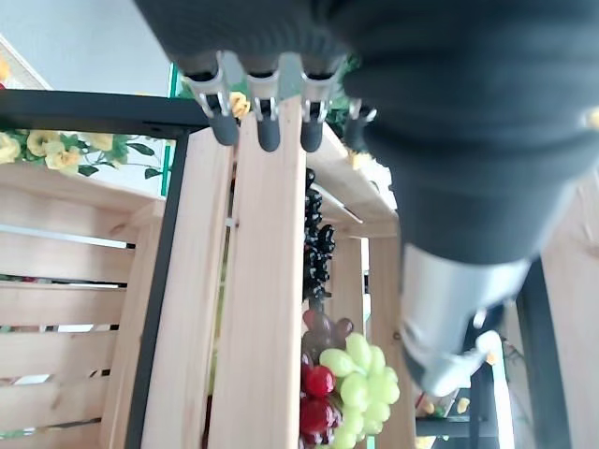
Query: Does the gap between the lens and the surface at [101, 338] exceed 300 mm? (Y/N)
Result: Y
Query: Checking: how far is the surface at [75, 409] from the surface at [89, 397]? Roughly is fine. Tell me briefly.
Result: Approximately 24 mm.
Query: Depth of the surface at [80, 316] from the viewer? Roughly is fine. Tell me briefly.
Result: The depth is 488 mm.
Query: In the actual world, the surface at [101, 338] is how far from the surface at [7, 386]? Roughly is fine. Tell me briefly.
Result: Around 128 mm.
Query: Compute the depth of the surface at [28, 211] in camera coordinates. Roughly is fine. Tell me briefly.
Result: About 447 mm from the camera.
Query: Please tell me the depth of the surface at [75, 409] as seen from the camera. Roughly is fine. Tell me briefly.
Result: The camera is 479 mm from the surface at [75, 409].
